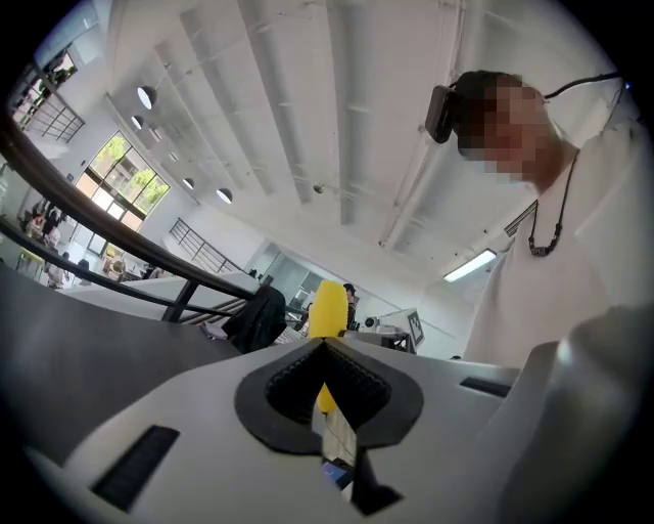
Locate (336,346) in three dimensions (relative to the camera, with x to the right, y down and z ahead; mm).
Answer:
(6, 53, 90)

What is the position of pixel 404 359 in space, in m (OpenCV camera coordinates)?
(0.038, 0.048, 0.064)

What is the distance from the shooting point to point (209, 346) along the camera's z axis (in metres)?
0.502

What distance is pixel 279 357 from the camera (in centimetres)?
7.5

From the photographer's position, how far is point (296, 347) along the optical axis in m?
0.088

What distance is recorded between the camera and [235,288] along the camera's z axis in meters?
0.814

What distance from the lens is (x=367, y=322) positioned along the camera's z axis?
30.4 cm

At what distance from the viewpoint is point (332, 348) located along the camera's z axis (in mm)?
92

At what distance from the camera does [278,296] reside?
41.51 inches

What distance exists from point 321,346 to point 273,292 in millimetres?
1016

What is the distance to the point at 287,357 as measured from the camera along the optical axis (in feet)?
0.251

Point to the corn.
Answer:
(328, 306)
